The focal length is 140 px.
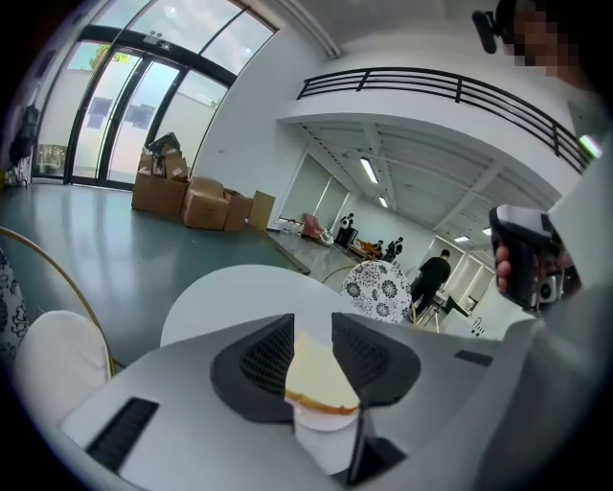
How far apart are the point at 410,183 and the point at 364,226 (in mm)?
3496

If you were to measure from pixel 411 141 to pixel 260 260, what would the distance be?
293.5 cm

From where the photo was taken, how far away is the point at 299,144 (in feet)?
10.88

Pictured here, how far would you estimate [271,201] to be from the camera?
355.9 centimetres

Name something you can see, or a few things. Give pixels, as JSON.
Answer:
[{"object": "plate", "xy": [325, 422]}, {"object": "bread", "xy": [310, 374]}]

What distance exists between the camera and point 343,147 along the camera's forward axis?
3.18 m

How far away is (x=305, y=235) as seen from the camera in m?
5.27

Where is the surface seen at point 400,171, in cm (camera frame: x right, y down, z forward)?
(215.0, -170.1, 283.1)

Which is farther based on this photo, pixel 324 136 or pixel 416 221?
pixel 416 221

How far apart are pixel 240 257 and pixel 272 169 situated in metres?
2.51

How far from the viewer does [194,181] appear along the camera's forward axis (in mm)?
1710

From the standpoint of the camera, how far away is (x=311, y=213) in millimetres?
5187

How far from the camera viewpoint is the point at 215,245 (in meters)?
1.56

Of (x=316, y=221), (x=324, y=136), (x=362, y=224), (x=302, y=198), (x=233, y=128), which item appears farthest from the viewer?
(x=362, y=224)

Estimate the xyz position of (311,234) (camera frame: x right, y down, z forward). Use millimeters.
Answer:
(116, -332, 4907)

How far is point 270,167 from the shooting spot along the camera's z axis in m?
3.15

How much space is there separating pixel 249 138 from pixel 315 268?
3.10 m

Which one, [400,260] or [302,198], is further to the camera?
[400,260]
